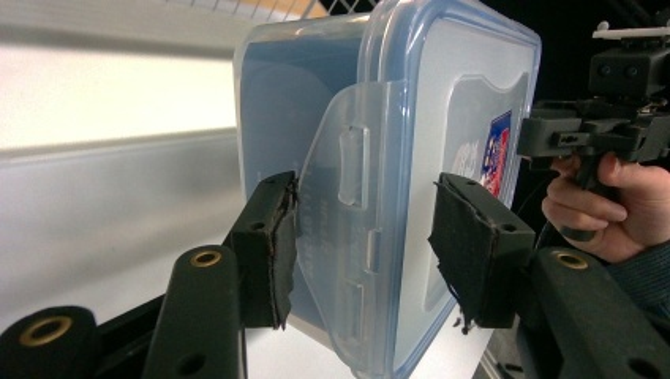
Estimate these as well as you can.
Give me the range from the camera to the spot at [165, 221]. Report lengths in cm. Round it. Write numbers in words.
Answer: Twenty-two centimetres
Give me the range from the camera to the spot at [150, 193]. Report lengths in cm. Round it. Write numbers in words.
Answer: Twenty-three centimetres
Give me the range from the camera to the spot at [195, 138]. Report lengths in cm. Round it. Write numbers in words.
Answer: Twenty-seven centimetres
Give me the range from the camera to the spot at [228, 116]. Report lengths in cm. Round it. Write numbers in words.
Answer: Twenty-nine centimetres
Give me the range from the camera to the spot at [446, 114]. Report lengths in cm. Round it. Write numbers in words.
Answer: Thirteen centimetres
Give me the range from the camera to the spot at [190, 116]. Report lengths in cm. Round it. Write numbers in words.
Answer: Twenty-seven centimetres
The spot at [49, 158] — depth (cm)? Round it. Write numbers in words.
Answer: Twenty centimetres
